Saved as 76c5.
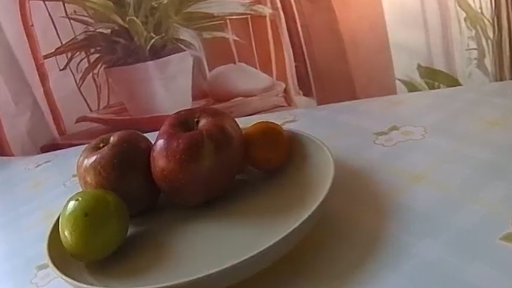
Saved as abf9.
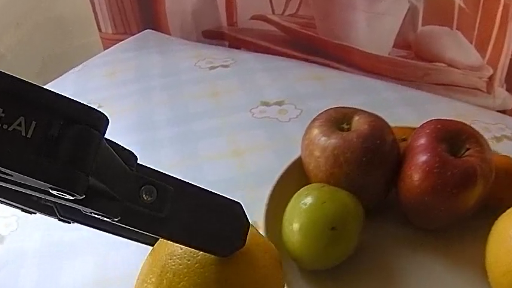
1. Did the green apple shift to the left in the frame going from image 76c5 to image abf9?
no
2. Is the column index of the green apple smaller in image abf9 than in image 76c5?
no
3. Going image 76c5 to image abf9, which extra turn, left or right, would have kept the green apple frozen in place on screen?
right
